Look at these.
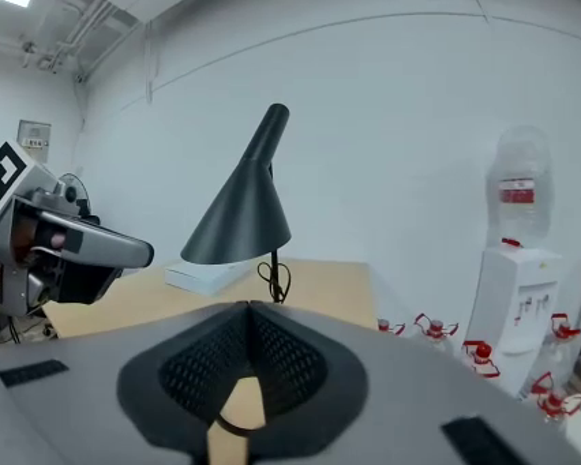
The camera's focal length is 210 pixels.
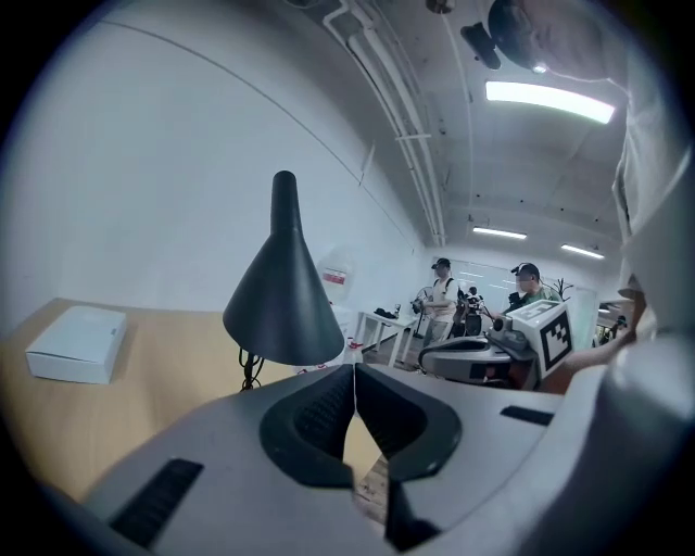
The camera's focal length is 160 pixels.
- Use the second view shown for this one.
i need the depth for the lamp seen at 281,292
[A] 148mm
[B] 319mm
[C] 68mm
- [A] 148mm
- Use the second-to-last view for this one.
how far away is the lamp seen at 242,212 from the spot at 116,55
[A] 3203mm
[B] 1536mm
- [A] 3203mm
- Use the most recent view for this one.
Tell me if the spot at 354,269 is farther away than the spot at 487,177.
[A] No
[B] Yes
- [A] No
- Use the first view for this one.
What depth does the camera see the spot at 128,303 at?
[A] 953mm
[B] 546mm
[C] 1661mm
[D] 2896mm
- [B] 546mm
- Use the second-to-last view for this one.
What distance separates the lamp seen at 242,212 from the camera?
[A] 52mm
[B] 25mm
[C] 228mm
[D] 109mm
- [C] 228mm
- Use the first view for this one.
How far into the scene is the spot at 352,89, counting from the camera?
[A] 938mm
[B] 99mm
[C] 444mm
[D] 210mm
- [A] 938mm
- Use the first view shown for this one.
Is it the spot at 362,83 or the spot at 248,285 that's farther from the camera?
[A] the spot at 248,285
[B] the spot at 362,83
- [B] the spot at 362,83
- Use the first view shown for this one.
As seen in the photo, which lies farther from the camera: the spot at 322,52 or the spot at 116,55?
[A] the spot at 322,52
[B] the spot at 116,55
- [B] the spot at 116,55
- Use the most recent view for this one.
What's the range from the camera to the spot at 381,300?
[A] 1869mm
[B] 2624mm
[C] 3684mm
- [B] 2624mm
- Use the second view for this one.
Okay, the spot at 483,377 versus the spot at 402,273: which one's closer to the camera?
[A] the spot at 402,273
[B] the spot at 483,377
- [B] the spot at 483,377
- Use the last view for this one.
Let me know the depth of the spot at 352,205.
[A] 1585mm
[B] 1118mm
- [A] 1585mm
